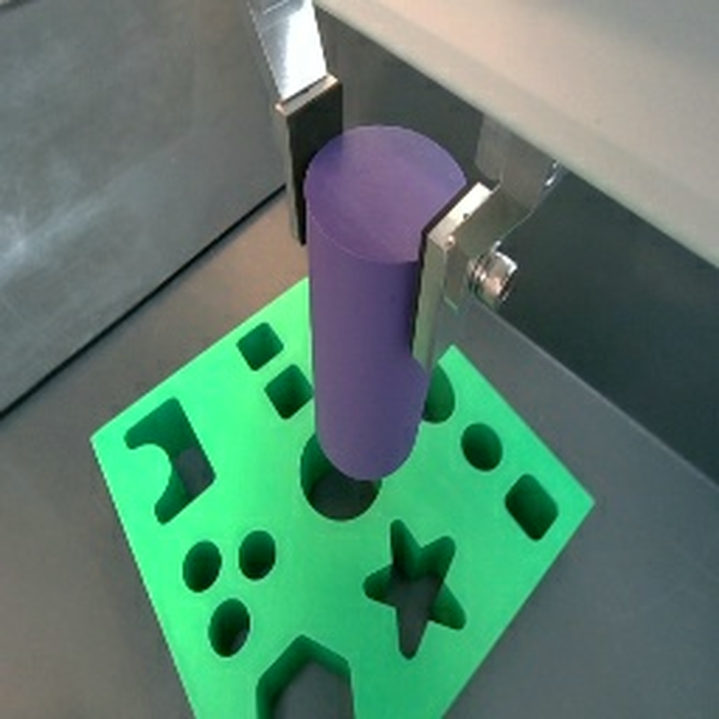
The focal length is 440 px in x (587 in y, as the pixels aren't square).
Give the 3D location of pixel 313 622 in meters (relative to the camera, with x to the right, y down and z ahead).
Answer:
(-0.020, 0.106, 0.234)

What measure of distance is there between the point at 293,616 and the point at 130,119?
0.36m

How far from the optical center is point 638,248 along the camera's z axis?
0.31 m

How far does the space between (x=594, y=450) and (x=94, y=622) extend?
1.198 feet

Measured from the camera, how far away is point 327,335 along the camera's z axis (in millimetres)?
152

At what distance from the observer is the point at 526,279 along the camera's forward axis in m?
0.37

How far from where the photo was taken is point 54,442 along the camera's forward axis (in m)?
0.34

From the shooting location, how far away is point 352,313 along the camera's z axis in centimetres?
13.7

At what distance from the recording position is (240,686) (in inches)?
8.66

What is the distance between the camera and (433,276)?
0.391ft

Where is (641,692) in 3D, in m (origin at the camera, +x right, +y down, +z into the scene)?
(0.174, 0.150, 0.261)

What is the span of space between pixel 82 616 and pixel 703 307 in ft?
1.44

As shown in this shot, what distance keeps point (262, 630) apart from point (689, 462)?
0.32m

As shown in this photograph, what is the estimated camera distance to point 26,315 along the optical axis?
0.36m

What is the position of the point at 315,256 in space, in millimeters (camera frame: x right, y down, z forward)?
(-11, -24, 136)

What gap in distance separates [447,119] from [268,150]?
0.20m

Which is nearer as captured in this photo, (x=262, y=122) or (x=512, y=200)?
(x=512, y=200)

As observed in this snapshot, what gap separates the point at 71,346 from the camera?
0.37 m

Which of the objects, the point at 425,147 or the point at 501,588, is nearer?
the point at 425,147

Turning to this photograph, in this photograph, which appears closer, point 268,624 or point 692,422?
point 268,624

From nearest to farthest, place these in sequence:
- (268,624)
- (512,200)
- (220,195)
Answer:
1. (512,200)
2. (268,624)
3. (220,195)

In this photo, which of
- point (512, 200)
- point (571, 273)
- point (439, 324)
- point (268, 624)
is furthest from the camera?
point (571, 273)

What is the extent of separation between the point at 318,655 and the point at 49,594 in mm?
187
